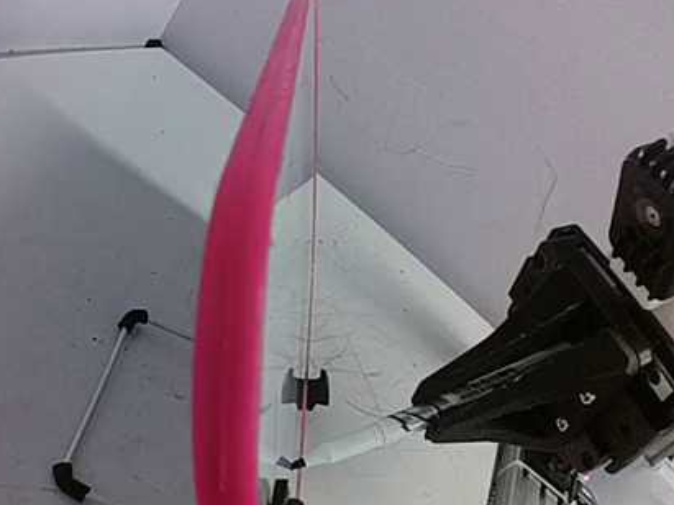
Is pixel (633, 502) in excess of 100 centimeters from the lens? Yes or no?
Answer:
no
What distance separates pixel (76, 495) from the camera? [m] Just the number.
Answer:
0.268
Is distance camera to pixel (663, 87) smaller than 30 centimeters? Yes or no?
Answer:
no
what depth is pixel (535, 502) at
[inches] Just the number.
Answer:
20.1
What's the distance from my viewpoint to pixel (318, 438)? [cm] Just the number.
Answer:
42.5
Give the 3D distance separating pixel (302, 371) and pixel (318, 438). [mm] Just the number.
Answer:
66
